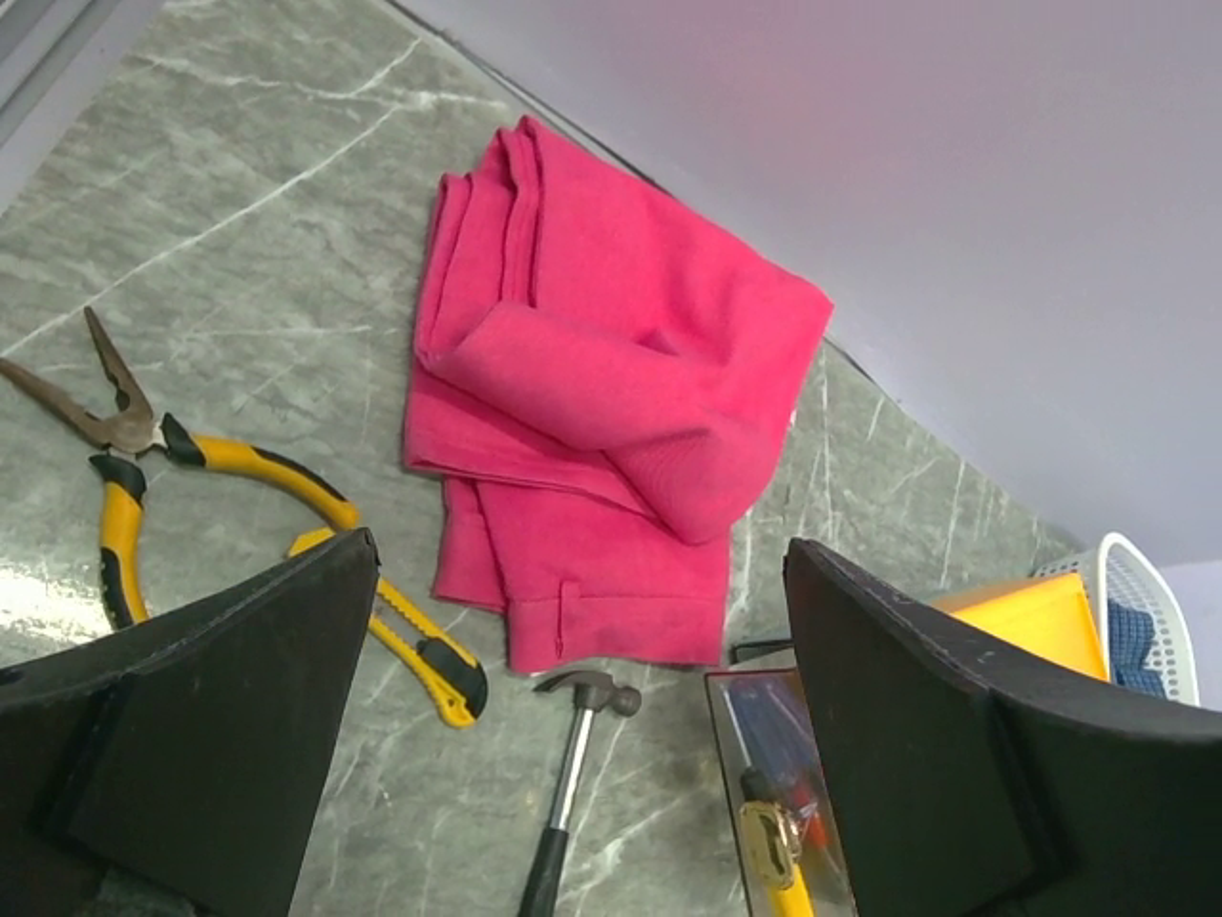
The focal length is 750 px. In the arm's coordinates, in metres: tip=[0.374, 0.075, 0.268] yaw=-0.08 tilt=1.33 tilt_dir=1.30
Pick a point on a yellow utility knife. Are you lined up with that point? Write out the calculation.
Yellow utility knife: at (447, 669)
Going straight down, the gripper lands at: (257, 663)
Offset right in the picture ≈ 0.089 m
Offset up in the picture ≈ 0.004 m
Picture right, in the arm's axes = (cos(yaw), sin(yaw)) = (cos(-0.08), sin(-0.08)) = (0.997, -0.080)
Picture up, in the arm's axes = (-sin(yaw), cos(yaw)) = (0.080, 0.997)
Move = offset right × picture right + offset up × picture up = 0.089 × (0.997, -0.080) + 0.004 × (0.080, 0.997) = (0.089, -0.003) m
Goal = tip + move = (0.374, 0.075) + (0.089, -0.003) = (0.463, 0.072) m
Length of the move = √(0.089² + (-0.003)²) = 0.089 m
Lined up (within 0.02 m)? 0.089 ≥ 0.02, so no
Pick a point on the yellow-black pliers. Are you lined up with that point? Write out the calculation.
Yellow-black pliers: at (134, 430)
Going straight down, the gripper lands at: (257, 663)
Offset right in the picture ≈ -0.070 m
Offset up in the picture ≈ 0.091 m
Picture right, in the arm's axes = (cos(yaw), sin(yaw)) = (cos(-0.08), sin(-0.08)) = (0.997, -0.080)
Picture up, in the arm's axes = (-sin(yaw), cos(yaw)) = (0.080, 0.997)
Move = offset right × picture right + offset up × picture up = -0.070 × (0.997, -0.080) + 0.091 × (0.080, 0.997) = (-0.063, 0.096) m
Goal = tip + move = (0.374, 0.075) + (-0.063, 0.096) = (0.311, 0.171) m
Length of the move = √((-0.063)² + 0.096²) = 0.115 m
Lined up (within 0.02 m)? 0.115 ≥ 0.02, so no
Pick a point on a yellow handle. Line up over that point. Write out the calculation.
Yellow handle: at (226, 457)
Going straight down, the gripper lands at: (257, 663)
Offset right in the picture ≈ -0.033 m
Offset up in the picture ≈ 0.087 m
Picture right, in the arm's axes = (cos(yaw), sin(yaw)) = (cos(-0.08), sin(-0.08)) = (0.997, -0.080)
Picture up, in the arm's axes = (-sin(yaw), cos(yaw)) = (0.080, 0.997)
Move = offset right × picture right + offset up × picture up = -0.033 × (0.997, -0.080) + 0.087 × (0.080, 0.997) = (-0.026, 0.089) m
Goal = tip + move = (0.374, 0.075) + (-0.026, 0.089) = (0.348, 0.164) m
Length of the move = √((-0.026)² + 0.089²) = 0.093 m
Lined up to begin with (within 0.02 m)? 0.093 ≥ 0.02, so no
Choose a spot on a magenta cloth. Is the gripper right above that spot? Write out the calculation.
Magenta cloth: at (613, 354)
Going straight down, the gripper lands at: (257, 663)
Offset right in the picture ≈ 0.131 m
Offset up in the picture ≈ 0.165 m
Picture right, in the arm's axes = (cos(yaw), sin(yaw)) = (cos(-0.08), sin(-0.08)) = (0.997, -0.080)
Picture up, in the arm's axes = (-sin(yaw), cos(yaw)) = (0.080, 0.997)
Move = offset right × picture right + offset up × picture up = 0.131 × (0.997, -0.080) + 0.165 × (0.080, 0.997) = (0.144, 0.154) m
Goal = tip + move = (0.374, 0.075) + (0.144, 0.154) = (0.518, 0.229) m
Length of the move = √(0.144² + 0.154²) = 0.211 m
Lined up (within 0.02 m)? 0.211 ≥ 0.02, so no
